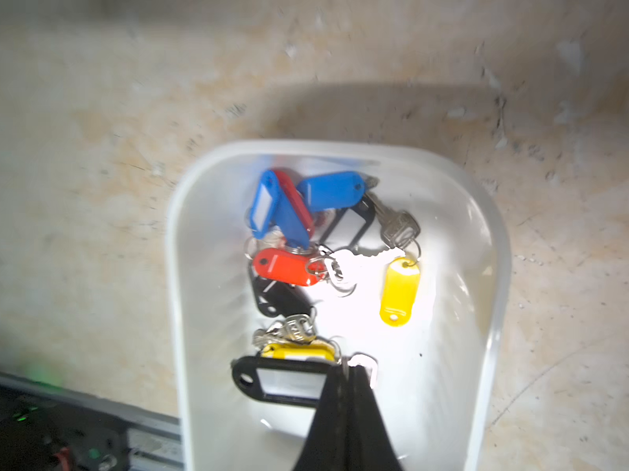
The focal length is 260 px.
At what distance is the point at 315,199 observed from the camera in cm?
17.0

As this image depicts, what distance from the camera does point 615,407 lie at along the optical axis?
0.160 metres

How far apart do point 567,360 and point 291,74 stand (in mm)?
252

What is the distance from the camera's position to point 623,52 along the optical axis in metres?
0.123

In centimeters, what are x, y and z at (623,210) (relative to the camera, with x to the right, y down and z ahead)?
(17.9, -1.3, 13.8)

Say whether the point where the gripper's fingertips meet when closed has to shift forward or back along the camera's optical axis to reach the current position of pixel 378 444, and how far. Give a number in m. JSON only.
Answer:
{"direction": "back", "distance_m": 0.040}

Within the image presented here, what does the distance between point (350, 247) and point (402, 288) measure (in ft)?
0.145

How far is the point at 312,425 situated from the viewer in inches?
2.80

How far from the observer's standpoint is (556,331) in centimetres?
16.0

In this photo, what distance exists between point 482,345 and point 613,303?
0.374 ft

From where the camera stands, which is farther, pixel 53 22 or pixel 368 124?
pixel 53 22

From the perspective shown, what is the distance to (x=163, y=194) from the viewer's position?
0.212 meters

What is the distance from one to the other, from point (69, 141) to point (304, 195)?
0.198 metres

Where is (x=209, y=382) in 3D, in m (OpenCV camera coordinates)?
(-0.067, 0.089, 0.178)

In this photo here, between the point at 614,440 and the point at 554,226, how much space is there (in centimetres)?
15.0

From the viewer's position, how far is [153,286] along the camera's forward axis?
23.5cm

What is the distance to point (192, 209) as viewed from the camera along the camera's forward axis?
14.2 centimetres

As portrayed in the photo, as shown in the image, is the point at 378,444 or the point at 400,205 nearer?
the point at 378,444

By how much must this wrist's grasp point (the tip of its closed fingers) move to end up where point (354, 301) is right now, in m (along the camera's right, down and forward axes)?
(0.021, -0.005, 0.094)

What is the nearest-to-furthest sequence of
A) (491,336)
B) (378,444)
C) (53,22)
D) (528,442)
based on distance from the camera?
(378,444) → (491,336) → (528,442) → (53,22)

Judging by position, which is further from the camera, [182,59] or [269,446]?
[269,446]

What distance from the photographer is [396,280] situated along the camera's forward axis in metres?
0.175

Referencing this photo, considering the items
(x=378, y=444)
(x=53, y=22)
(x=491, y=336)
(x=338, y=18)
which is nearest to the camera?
(x=378, y=444)

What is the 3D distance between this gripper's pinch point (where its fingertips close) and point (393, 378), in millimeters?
123

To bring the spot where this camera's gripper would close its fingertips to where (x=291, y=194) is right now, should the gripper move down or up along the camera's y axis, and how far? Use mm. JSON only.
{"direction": "up", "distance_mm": 74}

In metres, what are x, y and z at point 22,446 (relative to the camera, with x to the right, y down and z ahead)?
(-0.279, 0.189, 0.283)

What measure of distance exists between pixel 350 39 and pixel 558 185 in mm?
149
